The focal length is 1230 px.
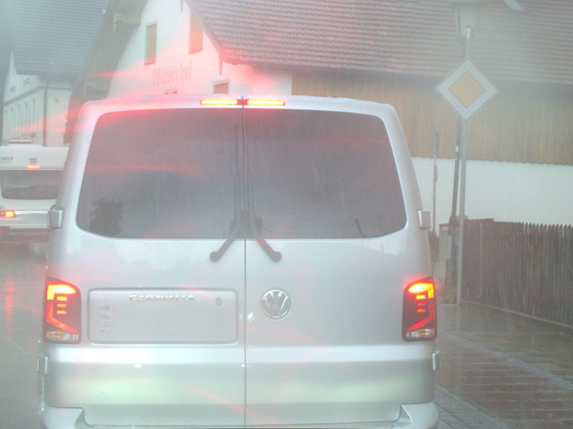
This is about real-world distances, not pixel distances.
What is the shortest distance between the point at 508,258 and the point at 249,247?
378 inches

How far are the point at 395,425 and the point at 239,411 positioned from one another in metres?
0.69

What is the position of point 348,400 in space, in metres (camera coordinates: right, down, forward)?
(0.27, 0.80, 5.31)

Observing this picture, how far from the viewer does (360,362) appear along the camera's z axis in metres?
5.31

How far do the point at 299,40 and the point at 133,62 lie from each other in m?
10.5

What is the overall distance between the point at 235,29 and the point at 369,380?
2776cm

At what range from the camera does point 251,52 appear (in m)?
31.6

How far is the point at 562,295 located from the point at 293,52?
2027 cm

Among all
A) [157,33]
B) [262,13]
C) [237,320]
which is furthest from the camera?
[157,33]

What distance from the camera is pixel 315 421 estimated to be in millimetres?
5267

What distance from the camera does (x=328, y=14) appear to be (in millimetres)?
34642

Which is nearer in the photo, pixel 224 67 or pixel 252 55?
pixel 252 55

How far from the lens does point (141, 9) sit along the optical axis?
39895 millimetres

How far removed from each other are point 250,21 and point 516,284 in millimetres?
19992

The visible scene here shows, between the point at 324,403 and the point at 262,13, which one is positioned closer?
the point at 324,403

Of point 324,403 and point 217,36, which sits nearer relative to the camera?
point 324,403

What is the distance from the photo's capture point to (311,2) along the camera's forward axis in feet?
115

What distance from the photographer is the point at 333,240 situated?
5.32 meters

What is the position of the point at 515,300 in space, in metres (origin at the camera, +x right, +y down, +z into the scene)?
(2.69, 1.00, 14.46)

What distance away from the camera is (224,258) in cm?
525

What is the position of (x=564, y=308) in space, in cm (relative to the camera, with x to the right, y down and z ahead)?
(286, 96, 1270)

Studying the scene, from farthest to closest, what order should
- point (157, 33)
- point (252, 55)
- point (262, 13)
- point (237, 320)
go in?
point (157, 33)
point (262, 13)
point (252, 55)
point (237, 320)

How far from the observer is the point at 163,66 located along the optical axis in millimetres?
39016
